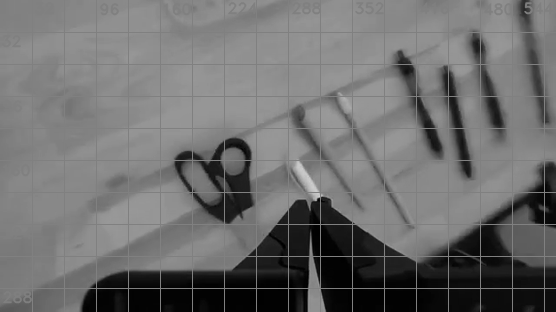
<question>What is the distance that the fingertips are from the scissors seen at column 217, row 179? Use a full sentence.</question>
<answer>The Euclidean distance from the gripper fingertips to the scissors seen at column 217, row 179 is 167mm.</answer>
